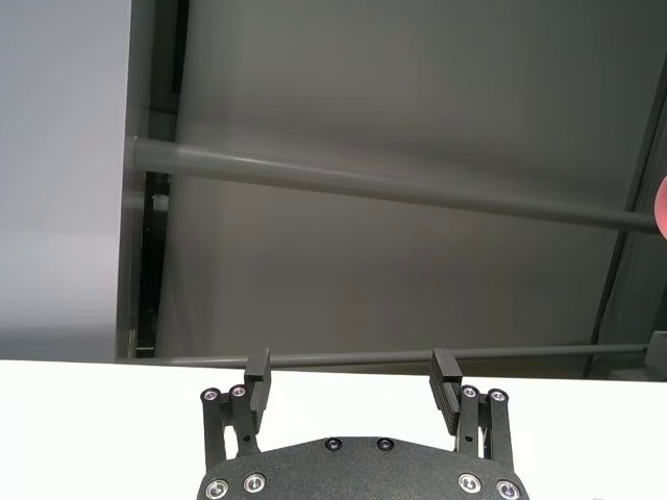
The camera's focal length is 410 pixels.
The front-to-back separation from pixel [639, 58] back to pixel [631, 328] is 23.0 cm.
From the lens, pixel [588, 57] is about 106.2 cm away.
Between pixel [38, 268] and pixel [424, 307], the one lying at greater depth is pixel [424, 307].
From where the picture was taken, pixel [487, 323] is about 116.1 cm away.
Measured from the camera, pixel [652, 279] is 132.3 cm away.
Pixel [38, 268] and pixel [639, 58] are 146.1 cm apart.
